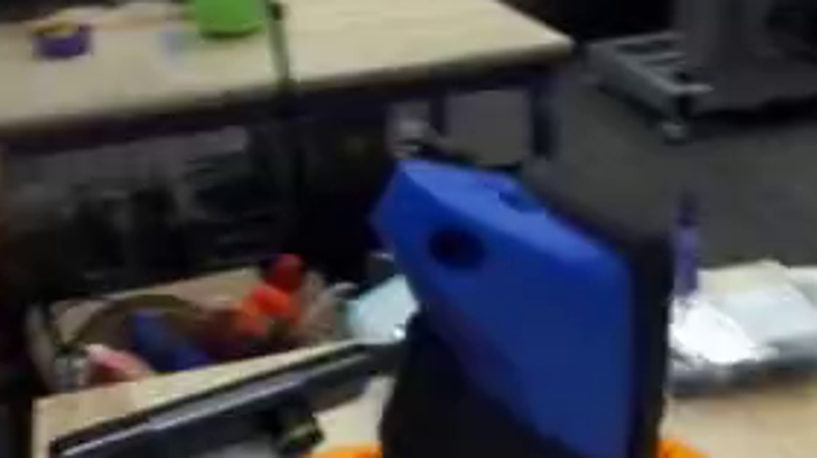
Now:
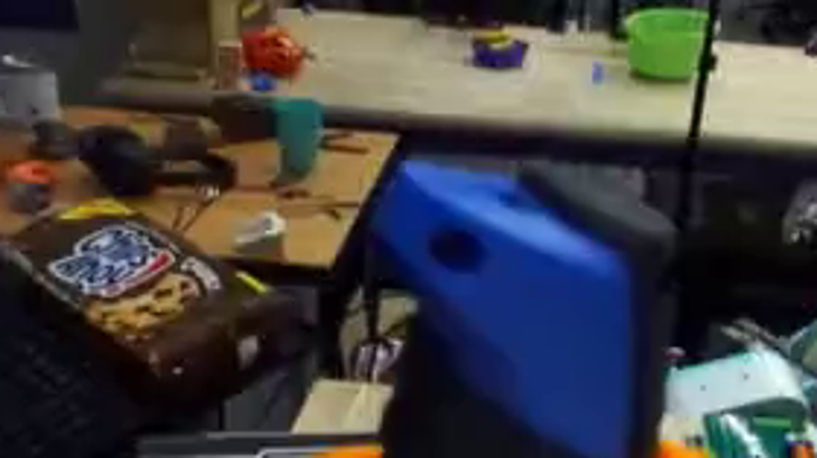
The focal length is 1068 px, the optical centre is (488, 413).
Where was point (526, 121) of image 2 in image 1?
[123, 104]
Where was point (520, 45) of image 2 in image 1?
[83, 29]
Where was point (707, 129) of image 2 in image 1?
[298, 75]
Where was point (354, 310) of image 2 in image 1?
[38, 329]
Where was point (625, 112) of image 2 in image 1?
[215, 75]
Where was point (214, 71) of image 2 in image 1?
out of view
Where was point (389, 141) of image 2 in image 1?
out of view
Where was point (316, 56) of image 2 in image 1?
out of view
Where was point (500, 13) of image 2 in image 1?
out of view
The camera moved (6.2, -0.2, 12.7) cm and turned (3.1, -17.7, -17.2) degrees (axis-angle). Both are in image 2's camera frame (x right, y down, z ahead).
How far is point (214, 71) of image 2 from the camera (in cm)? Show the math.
Same point in image 1: out of view, so can't triangulate
Depth by eye ≈ 221.7 cm
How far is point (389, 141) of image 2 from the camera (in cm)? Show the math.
Same point in image 1: out of view, so can't triangulate
Depth by eye ≈ 190.7 cm
